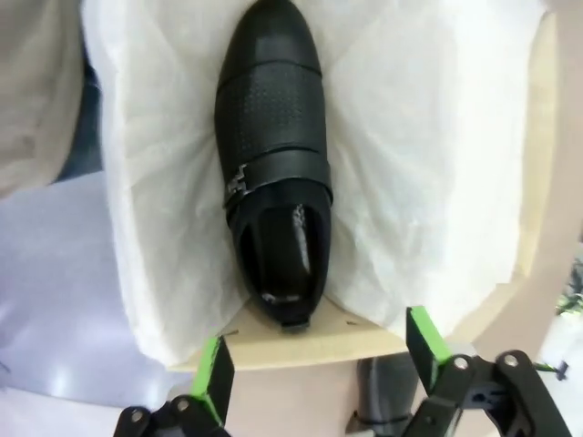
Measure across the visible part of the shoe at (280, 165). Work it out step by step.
Actual size ≈ 7.9 cm
Opposite edges: (222, 170), (327, 161)
Size in the image = √((327 - 222)² + (170 - 161)²) = 105 px
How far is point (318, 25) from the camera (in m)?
0.262
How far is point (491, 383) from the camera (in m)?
0.079
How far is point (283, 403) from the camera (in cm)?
41.1
